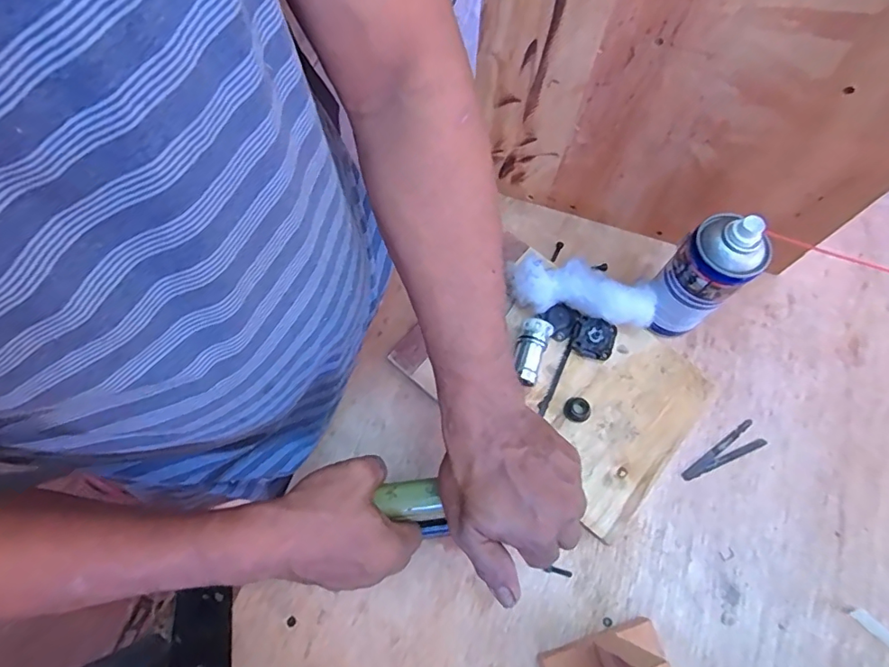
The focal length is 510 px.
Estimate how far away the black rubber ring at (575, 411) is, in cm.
51.6
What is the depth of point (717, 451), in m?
0.510
